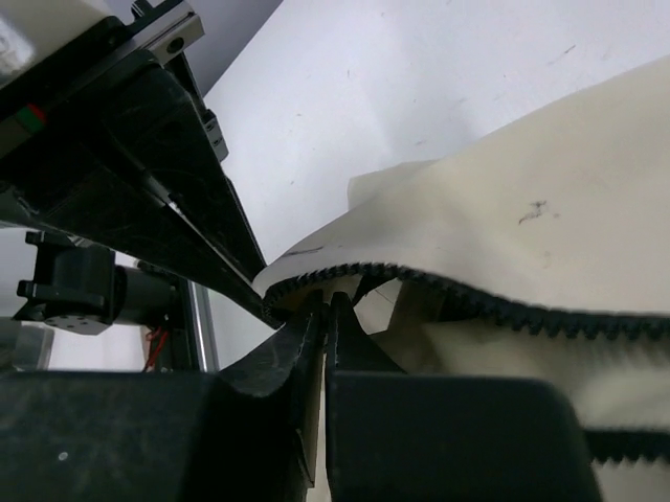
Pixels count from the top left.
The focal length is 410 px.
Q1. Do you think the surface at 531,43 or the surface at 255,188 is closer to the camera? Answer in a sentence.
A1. Between the surface at 531,43 and the surface at 255,188, the one more in the foreground is the surface at 531,43.

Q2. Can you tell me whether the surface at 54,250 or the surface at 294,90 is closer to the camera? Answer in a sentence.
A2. Between the surface at 54,250 and the surface at 294,90, the one closer to the camera is the surface at 54,250.

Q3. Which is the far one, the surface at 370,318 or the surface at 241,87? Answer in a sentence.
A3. Ranking the surface at 370,318 and the surface at 241,87 by depth, the farther comes out as the surface at 241,87.

